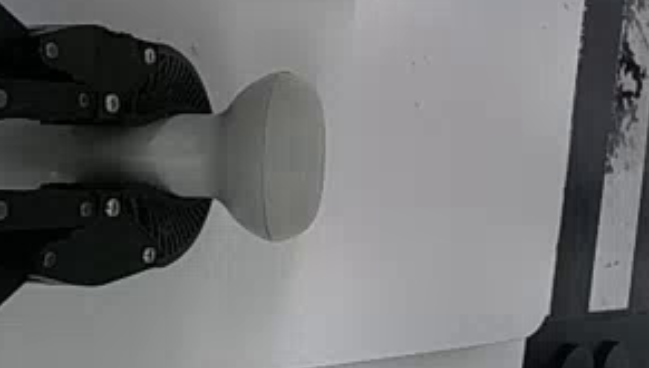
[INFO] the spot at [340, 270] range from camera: 32 cm
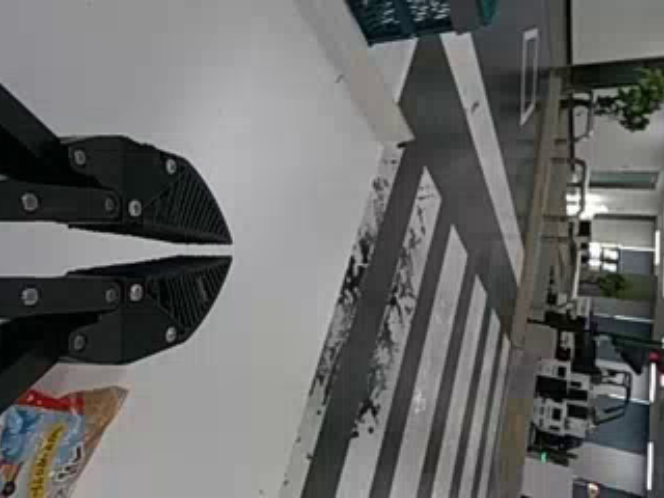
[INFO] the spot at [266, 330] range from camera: 49 cm
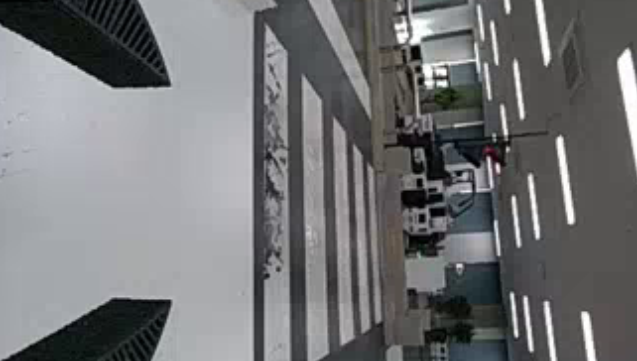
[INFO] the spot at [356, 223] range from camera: 504 cm
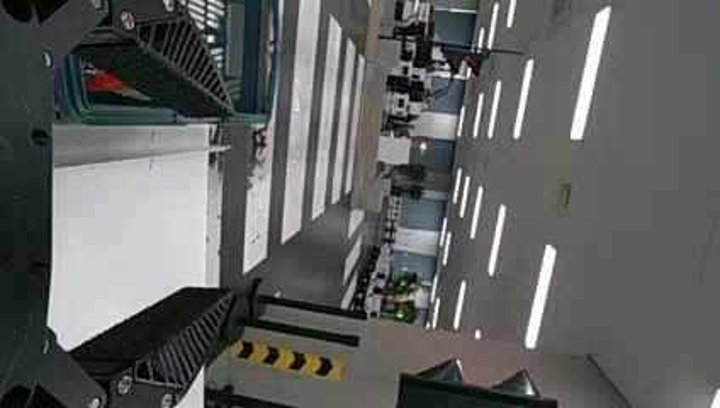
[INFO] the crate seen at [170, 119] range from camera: 30 cm
